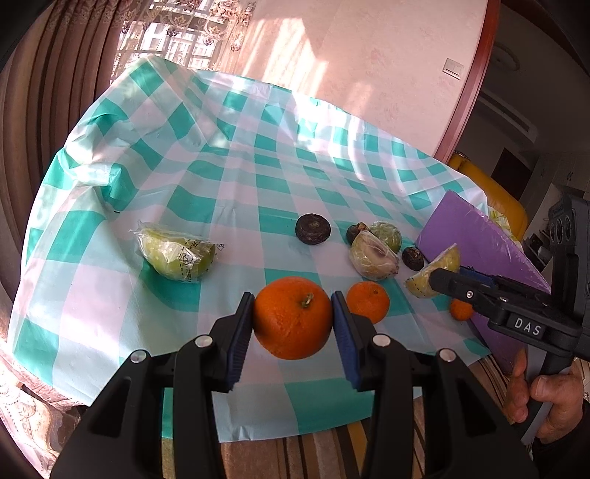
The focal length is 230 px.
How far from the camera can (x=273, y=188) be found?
35.3 cm

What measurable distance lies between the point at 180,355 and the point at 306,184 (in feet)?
1.26

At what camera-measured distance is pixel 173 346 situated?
0.12 metres

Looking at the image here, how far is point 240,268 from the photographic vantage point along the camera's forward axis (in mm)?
201

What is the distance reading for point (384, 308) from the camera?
183 mm

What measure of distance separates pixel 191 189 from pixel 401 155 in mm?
685

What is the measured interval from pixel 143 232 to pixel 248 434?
14.4 cm

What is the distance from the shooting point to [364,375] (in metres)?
0.06

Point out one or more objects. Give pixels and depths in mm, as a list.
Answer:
- big orange [293, 317]: 98 mm
- checked tablecloth [236, 177]: 343 mm

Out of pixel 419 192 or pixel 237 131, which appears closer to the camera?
pixel 237 131

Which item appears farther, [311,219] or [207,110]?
[207,110]

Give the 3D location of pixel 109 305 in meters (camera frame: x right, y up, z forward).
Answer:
(-0.113, -0.039, 0.102)

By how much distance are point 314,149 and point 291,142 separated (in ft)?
0.25

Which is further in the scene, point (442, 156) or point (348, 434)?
point (442, 156)

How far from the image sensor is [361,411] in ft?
0.39

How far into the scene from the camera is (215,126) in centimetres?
43.6

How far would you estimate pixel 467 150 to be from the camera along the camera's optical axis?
10.600 ft

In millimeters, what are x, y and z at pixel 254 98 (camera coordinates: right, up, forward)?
(-108, 396, 530)
